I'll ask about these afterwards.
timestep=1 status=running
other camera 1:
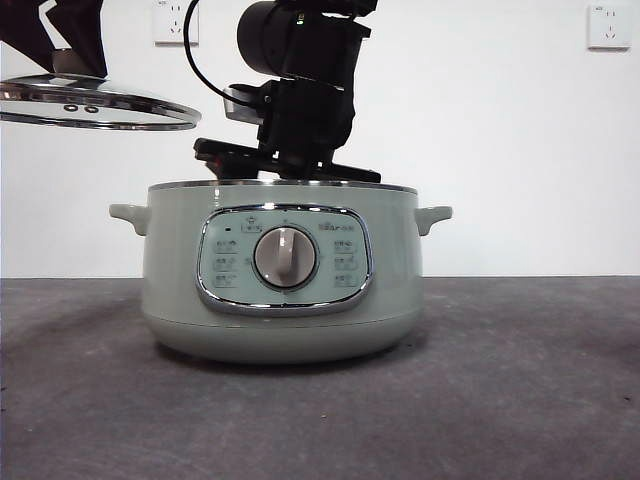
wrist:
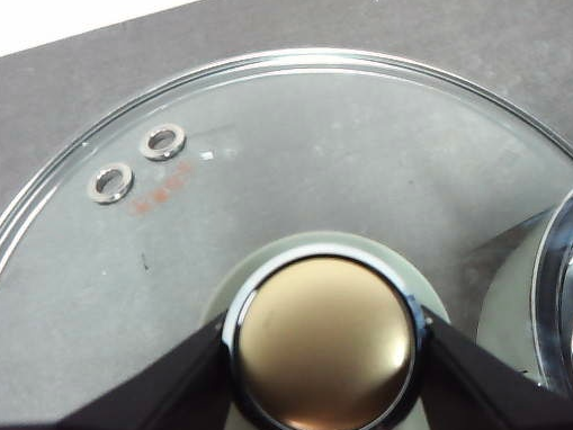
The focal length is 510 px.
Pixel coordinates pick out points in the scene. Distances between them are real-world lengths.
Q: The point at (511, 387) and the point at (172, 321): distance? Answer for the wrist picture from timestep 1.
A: 36.6 cm
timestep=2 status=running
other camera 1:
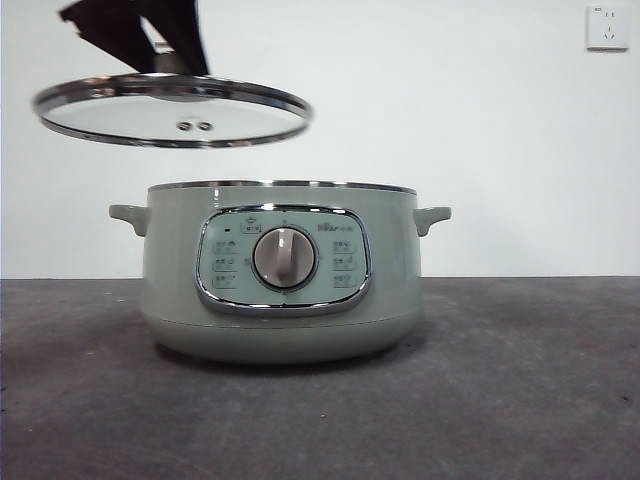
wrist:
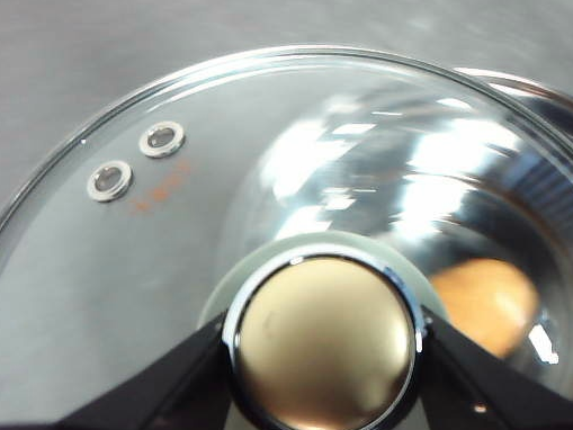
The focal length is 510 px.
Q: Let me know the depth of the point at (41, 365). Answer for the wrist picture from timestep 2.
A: 16.7 cm
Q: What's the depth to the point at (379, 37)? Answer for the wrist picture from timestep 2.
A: 48.1 cm
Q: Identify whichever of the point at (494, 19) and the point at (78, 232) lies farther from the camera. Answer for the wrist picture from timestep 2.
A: The point at (494, 19)
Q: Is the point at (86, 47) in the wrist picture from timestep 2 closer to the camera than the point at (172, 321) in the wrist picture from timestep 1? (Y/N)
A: N
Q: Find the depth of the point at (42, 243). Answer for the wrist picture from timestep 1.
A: 47.2 cm
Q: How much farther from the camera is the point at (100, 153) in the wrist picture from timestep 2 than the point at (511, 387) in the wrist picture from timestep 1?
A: 10.5 cm
